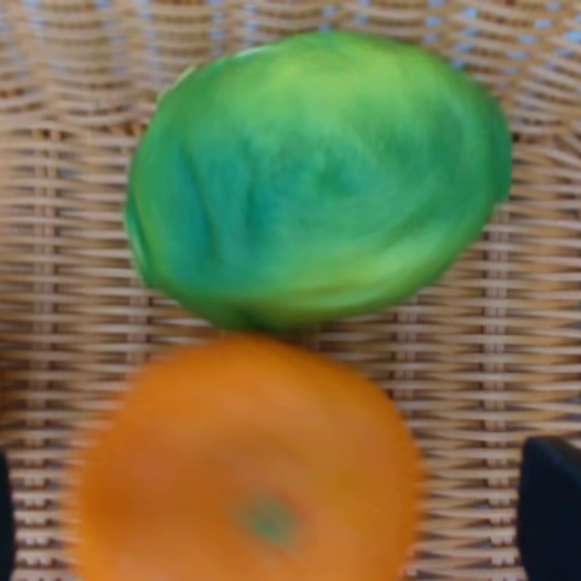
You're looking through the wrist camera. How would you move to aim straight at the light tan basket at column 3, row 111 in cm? left by 6.7 centimeters / up by 4.5 centimeters
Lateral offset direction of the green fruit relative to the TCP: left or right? right
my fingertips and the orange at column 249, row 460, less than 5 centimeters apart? yes
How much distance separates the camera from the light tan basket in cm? 19.4 centimeters
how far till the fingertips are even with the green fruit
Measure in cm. 4.1 centimeters
